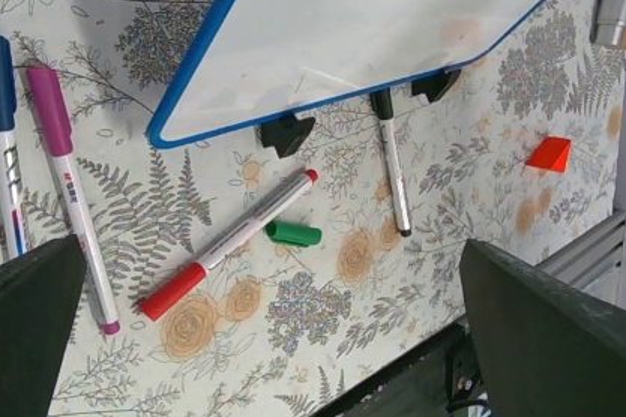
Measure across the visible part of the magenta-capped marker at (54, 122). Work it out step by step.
Actual span ≈ 4.1 cm
Edge pixels: (39, 66), (63, 154)
Span in the image = √((63 − 39)² + (154 − 66)²) = 91 px
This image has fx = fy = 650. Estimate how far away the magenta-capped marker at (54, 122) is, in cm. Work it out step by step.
Depth = focal length × actual span ÷ span in the image = 650 × 4.1 ÷ 91 = 29.3 cm
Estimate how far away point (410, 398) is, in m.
0.556
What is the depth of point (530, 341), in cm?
10.7
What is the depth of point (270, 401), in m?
0.440
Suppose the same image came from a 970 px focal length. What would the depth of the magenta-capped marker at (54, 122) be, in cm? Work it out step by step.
Depth = focal length × actual span ÷ span in the image = 970 × 4.1 ÷ 91 = 43.7 cm
